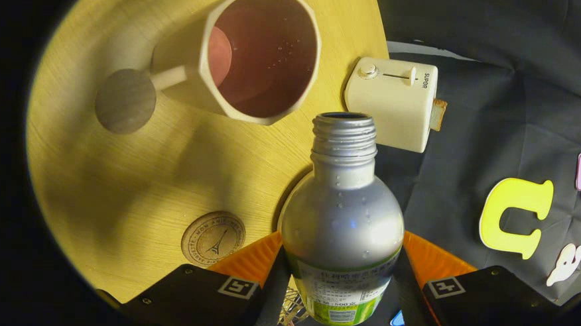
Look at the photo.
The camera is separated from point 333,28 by 28cm.
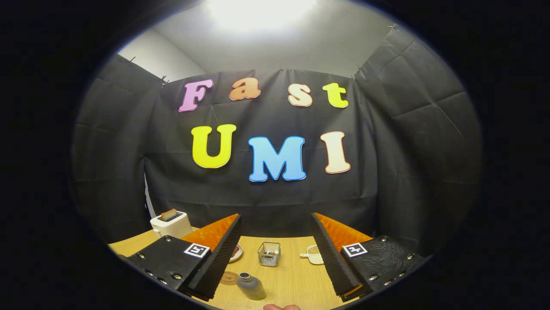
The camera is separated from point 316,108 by 90cm.
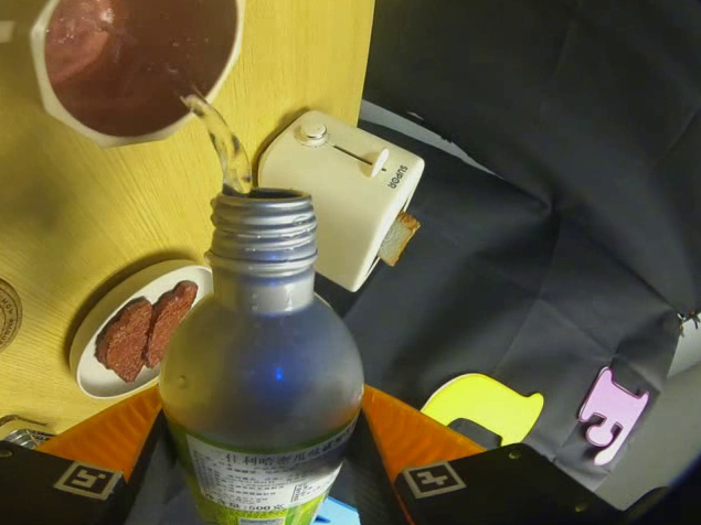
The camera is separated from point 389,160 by 36cm.
